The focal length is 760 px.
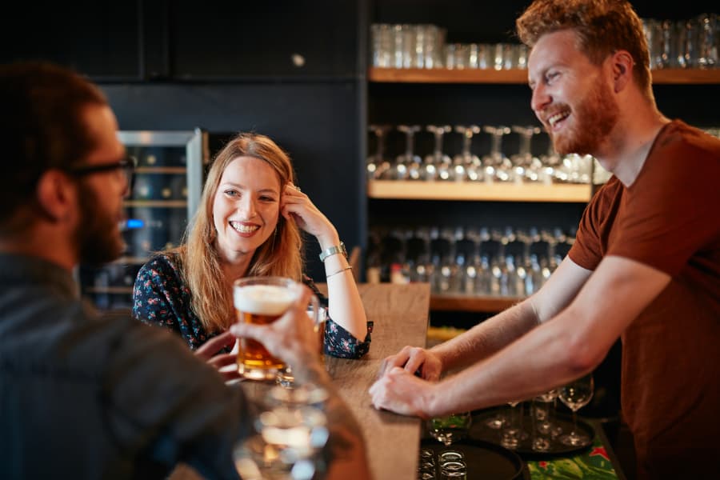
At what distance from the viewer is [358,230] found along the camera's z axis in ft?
15.5

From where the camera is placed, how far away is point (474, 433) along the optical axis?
89.7 inches

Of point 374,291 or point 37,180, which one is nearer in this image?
point 37,180

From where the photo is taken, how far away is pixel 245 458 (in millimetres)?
1005

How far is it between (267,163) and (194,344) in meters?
0.57

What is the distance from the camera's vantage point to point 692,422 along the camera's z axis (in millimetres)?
1668

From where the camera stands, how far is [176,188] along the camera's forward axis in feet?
15.2

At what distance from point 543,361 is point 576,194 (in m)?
2.68

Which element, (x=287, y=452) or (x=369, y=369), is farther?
(x=369, y=369)

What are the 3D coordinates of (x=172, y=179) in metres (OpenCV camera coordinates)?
(-1.15, -0.37, 4.65)

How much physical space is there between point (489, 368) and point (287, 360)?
0.48 m

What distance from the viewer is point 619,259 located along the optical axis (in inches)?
57.6

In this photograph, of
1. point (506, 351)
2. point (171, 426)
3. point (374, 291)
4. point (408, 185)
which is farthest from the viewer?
point (408, 185)

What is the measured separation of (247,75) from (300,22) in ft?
1.51

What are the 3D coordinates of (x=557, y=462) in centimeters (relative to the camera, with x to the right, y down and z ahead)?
(55, 62, 212)

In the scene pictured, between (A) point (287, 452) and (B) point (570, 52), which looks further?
(B) point (570, 52)

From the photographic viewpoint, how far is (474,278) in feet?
13.8

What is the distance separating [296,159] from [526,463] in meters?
2.99

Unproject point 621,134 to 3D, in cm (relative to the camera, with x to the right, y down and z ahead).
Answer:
(57, -23, 167)

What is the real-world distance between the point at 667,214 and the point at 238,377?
0.90 m

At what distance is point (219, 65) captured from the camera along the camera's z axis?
4688 millimetres

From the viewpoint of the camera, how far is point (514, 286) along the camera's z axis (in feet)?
13.7

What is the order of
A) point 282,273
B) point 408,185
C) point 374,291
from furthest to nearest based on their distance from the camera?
point 408,185
point 374,291
point 282,273
